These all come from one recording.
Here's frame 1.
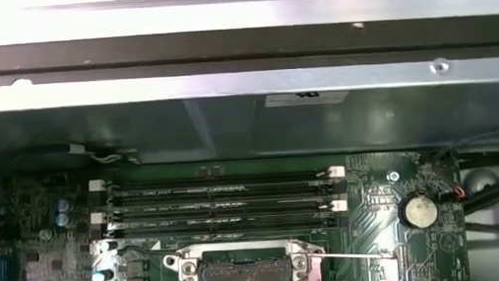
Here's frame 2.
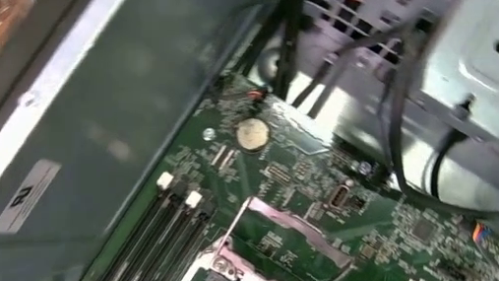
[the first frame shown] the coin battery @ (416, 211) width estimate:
0.024 metres
